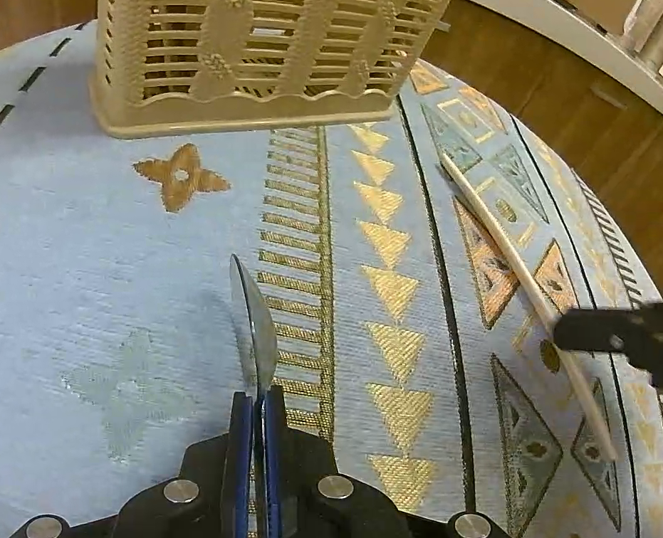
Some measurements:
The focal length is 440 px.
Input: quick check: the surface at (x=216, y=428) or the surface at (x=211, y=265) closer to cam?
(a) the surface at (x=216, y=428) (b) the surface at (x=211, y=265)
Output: (a) the surface at (x=216, y=428)
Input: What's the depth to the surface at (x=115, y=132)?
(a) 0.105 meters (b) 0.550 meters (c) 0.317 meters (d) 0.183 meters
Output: (d) 0.183 meters
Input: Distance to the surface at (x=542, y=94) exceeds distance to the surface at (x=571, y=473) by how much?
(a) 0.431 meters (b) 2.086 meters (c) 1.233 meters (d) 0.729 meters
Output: (a) 0.431 meters
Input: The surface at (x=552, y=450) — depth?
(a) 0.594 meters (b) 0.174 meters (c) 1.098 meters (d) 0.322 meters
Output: (b) 0.174 meters
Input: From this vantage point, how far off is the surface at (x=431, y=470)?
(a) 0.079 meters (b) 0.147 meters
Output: (b) 0.147 meters
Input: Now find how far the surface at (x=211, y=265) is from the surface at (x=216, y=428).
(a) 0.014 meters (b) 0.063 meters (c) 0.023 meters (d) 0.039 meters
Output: (b) 0.063 meters
